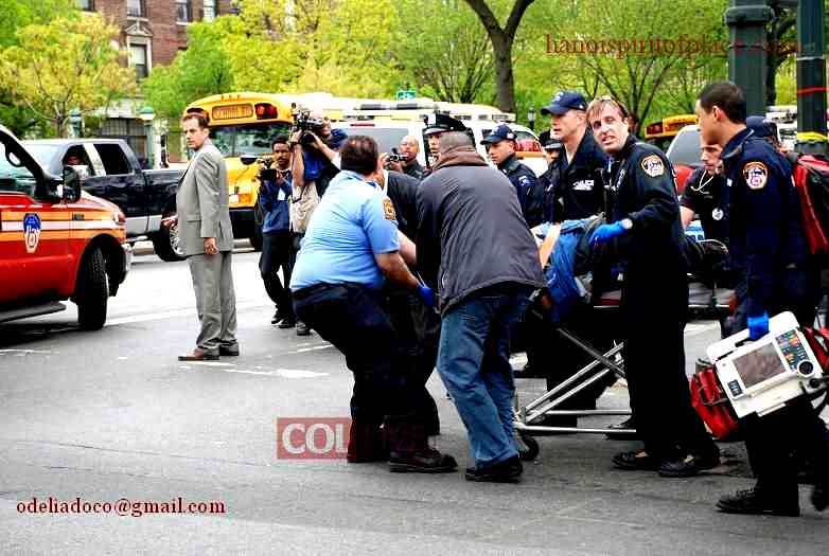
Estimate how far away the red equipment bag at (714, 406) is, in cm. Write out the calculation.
Opposite edges: (696, 364), (729, 438)
Actual size ≈ 36.2 cm
Size in pixels = √((729 - 696)² + (438 - 364)²) = 81 px
Focal length ≈ 1400 px
Distance = focal length · actual size / size in pixels = 1400 · 36.2 / 81 = 625.7 cm
